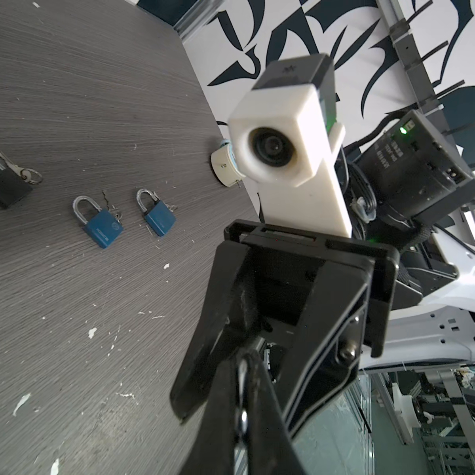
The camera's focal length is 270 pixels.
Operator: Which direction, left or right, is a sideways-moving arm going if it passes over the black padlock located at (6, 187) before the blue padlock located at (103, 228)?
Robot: right
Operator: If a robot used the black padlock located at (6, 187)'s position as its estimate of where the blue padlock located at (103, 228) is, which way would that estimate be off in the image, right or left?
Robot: left
